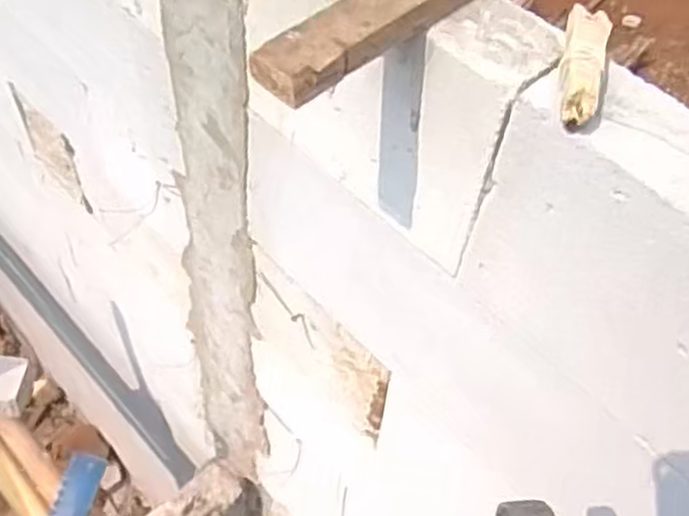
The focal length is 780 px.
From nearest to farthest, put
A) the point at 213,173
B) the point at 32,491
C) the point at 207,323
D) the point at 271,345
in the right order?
the point at 213,173 < the point at 271,345 < the point at 207,323 < the point at 32,491

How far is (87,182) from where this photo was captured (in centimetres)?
134.7

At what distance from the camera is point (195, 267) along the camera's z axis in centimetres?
112.5

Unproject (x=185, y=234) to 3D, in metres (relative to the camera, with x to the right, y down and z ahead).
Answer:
(-0.221, -0.033, 1.091)

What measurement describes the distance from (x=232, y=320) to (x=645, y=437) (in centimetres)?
68.5

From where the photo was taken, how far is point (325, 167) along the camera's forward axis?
69.5 cm

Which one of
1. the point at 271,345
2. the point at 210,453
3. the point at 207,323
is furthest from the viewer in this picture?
the point at 210,453

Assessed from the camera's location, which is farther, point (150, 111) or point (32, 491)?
point (32, 491)

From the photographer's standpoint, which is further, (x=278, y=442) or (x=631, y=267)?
(x=278, y=442)

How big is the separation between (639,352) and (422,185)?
0.658 ft

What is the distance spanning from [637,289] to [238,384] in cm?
87.5

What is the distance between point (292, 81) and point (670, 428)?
345 millimetres

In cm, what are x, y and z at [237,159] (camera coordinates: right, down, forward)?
(-11.2, -10.3, 82.5)

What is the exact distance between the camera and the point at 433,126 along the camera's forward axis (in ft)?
1.84

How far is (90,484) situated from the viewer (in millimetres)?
1495

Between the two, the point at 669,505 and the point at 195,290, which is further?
the point at 195,290

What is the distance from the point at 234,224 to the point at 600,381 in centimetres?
49.7

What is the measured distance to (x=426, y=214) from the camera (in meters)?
0.62

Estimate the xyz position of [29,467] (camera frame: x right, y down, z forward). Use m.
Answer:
(-0.622, 0.414, 1.536)

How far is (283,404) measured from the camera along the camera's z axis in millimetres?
1176

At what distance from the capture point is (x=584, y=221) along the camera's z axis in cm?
49.4

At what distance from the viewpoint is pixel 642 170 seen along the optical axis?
17.48 inches

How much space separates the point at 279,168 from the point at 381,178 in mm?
173
